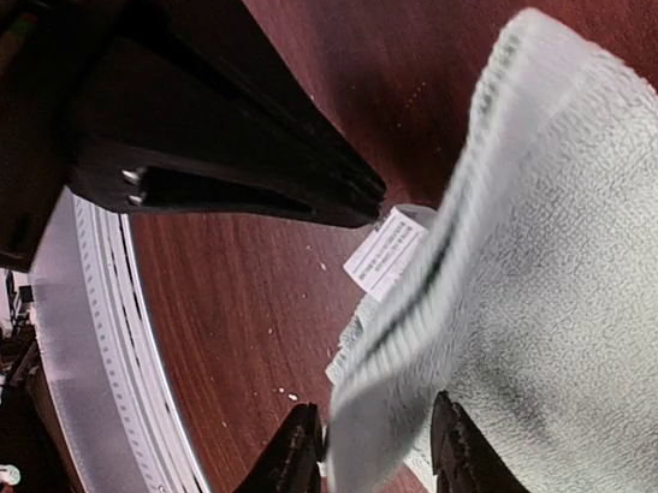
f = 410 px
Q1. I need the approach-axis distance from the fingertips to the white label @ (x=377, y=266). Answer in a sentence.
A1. In the pointing direction, the distance still to close between the jaws and the white label @ (x=377, y=266) is 1.5in.

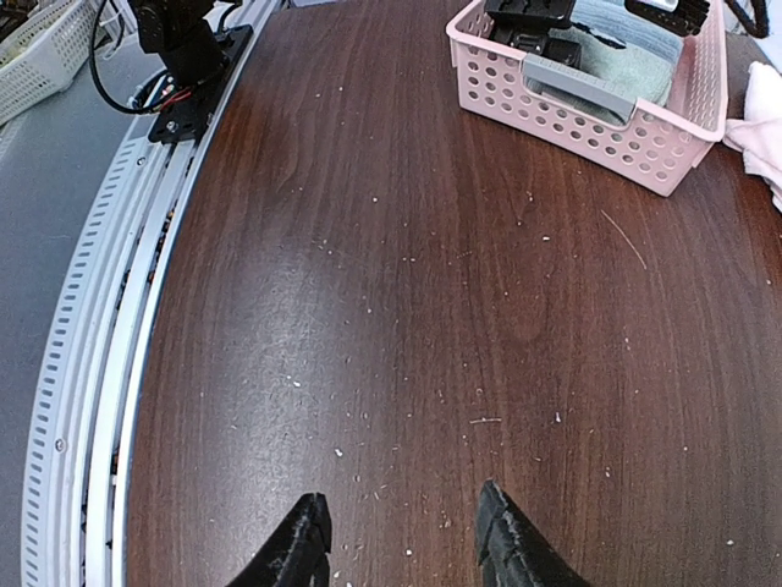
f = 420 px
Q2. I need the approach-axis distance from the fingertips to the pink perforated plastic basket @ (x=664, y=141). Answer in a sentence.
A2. In the pointing direction, the distance still to close between the jaws and the pink perforated plastic basket @ (x=664, y=141) is 7.5in.

